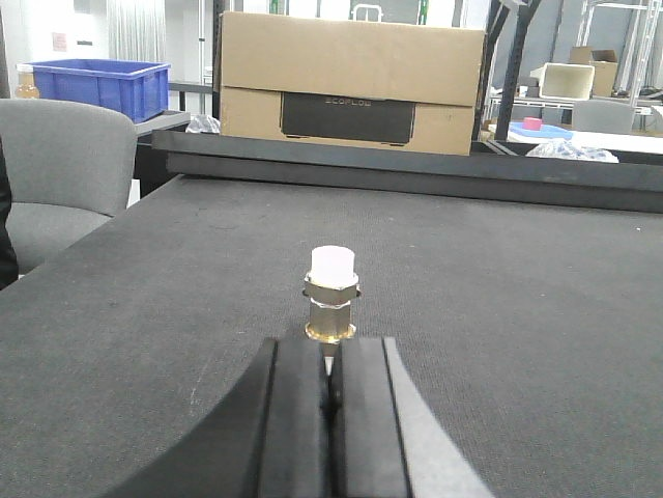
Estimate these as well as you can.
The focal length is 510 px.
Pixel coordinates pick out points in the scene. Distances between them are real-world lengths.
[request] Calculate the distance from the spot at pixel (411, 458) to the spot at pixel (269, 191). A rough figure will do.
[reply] Roughly 82 cm
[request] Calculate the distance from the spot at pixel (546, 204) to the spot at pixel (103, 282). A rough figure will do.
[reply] Roughly 73 cm
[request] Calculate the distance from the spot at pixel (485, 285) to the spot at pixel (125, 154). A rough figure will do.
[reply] Roughly 87 cm
